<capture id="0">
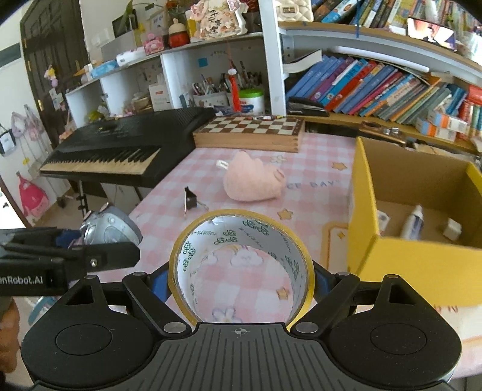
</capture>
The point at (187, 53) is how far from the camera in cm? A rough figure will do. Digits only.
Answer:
76
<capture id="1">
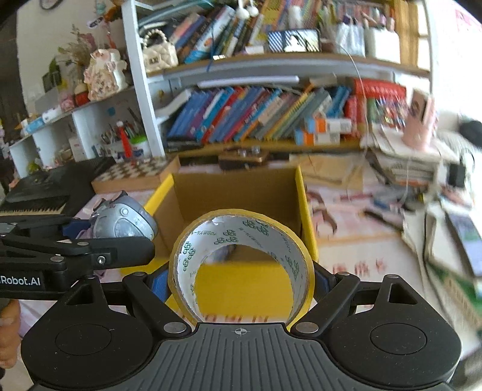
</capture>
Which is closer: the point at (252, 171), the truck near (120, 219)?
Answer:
truck near (120, 219)
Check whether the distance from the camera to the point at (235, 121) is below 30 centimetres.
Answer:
No
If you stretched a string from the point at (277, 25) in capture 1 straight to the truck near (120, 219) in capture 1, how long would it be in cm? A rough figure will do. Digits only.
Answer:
69
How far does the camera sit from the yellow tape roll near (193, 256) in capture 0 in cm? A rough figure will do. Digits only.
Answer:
13
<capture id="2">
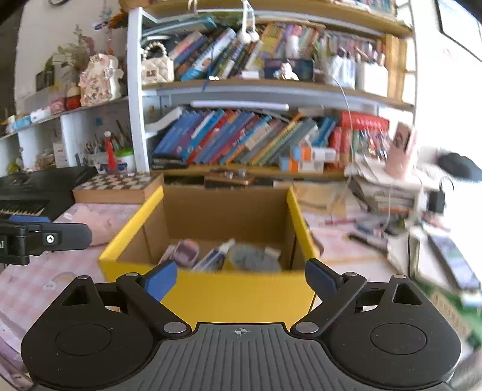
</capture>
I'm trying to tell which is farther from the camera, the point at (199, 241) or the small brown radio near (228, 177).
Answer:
small brown radio near (228, 177)
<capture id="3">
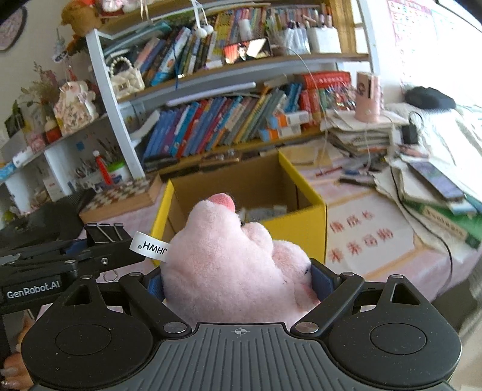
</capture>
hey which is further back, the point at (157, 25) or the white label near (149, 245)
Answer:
point at (157, 25)
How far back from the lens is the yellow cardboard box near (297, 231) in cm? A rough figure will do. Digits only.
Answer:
28
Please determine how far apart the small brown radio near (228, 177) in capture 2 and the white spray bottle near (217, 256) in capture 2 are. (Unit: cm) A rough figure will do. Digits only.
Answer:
30
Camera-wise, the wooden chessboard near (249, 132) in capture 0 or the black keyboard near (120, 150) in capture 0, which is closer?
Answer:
wooden chessboard
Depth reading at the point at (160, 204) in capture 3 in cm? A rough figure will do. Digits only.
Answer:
36
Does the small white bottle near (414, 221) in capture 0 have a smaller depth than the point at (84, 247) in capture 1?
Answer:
No
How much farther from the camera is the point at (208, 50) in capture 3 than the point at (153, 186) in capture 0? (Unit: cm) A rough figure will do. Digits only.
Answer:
10
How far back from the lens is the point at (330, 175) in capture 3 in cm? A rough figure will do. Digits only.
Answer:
55
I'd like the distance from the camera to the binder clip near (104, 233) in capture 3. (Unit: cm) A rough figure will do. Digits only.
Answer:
16
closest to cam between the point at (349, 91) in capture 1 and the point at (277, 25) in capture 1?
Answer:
point at (277, 25) in capture 1
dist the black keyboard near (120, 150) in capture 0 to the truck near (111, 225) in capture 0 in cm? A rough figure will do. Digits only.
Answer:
63
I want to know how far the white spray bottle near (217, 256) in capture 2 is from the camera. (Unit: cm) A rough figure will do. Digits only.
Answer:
35
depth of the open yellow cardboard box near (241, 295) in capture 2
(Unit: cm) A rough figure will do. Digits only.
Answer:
21
